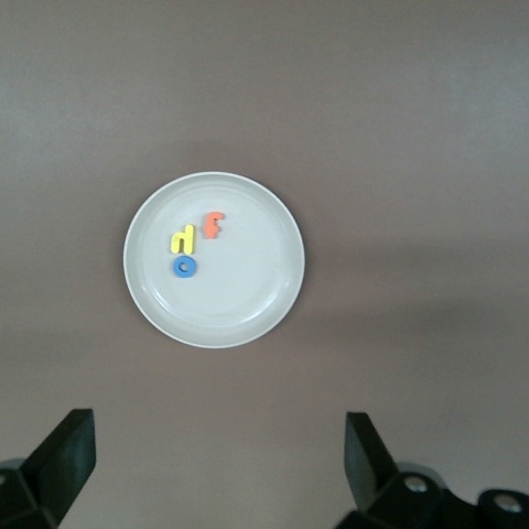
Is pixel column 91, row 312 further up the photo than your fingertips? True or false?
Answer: True
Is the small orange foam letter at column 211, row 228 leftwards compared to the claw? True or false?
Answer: True
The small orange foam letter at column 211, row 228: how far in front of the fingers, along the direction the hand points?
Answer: 327 millimeters
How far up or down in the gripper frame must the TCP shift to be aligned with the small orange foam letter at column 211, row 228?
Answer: Up: 65 millimeters
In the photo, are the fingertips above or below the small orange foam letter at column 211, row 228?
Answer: Below
